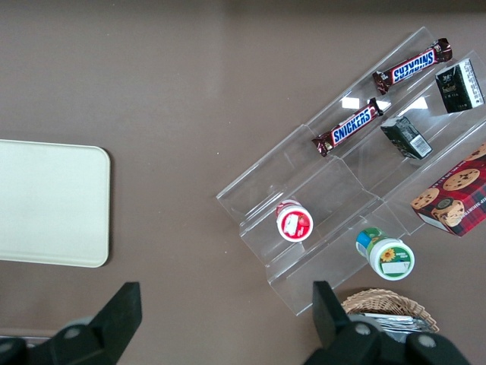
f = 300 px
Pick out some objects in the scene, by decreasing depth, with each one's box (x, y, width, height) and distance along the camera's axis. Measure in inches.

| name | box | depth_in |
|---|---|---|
| clear plastic organizer | [217, 27, 268, 287] | 23.5 |
| wicker basket | [342, 289, 97, 43] | 23.5 |
| chocolate bar | [312, 98, 71, 59] | 20.6 |
| chocolate bar | [380, 116, 53, 44] | 19.0 |
| red-labeled white cup | [276, 199, 38, 43] | 16.0 |
| green-labeled white container | [356, 227, 59, 54] | 14.6 |

